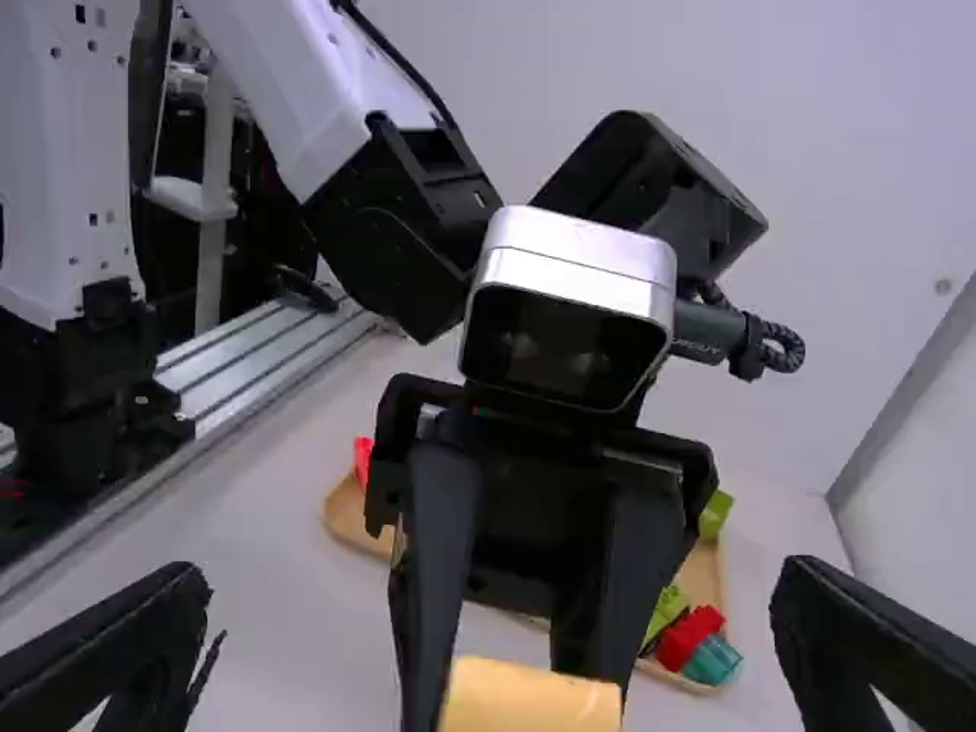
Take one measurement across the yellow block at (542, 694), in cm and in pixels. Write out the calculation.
True size ≈ 3.3 cm
Endpoints: (447, 694), (619, 694)
Size in pixels = 619 - 447 = 172 px
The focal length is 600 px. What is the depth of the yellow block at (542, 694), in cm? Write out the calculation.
Depth = focal length * true size / size in pixels = 600 * 3.3 / 172 = 11.5 cm
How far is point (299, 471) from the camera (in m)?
0.589
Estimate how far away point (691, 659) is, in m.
0.487
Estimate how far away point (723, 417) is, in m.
0.809
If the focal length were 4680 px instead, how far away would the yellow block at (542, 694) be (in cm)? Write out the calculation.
Depth = focal length * true size / size in pixels = 4680 * 3.3 / 172 = 89.8 cm
